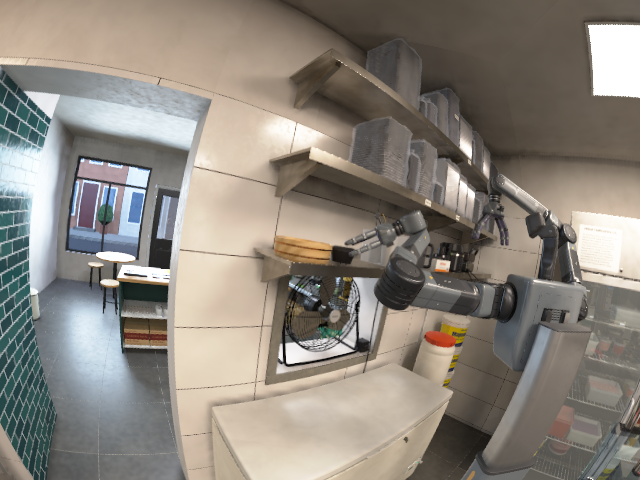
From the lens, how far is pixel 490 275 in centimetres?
207.4

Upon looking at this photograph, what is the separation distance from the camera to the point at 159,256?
4.586 m

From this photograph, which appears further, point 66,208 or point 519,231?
point 66,208

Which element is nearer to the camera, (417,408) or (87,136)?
(417,408)

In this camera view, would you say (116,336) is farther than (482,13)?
Yes

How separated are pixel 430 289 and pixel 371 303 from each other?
1082mm

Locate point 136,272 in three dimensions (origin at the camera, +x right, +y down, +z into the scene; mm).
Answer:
(-1984, 351, 2329)

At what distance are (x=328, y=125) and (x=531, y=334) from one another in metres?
1.177

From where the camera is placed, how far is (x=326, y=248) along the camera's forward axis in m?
0.874

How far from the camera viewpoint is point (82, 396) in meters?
1.256

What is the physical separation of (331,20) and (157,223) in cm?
485.4

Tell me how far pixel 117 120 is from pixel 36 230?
213.8 centimetres

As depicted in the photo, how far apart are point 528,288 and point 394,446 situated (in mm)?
955

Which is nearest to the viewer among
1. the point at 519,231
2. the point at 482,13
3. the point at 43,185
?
the point at 482,13

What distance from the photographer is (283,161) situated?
95.5 centimetres

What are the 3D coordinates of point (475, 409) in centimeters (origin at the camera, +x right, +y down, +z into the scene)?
(156.2, 170.2, 190.9)

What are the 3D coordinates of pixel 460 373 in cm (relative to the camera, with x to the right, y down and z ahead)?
(142.8, 135.7, 215.0)

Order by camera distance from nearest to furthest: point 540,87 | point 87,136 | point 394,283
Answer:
1. point 394,283
2. point 540,87
3. point 87,136

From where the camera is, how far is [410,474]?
1290mm

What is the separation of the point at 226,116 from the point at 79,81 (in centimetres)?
66.2

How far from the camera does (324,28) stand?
1.053 meters

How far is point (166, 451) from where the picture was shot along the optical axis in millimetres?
1175

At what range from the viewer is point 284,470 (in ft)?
2.131
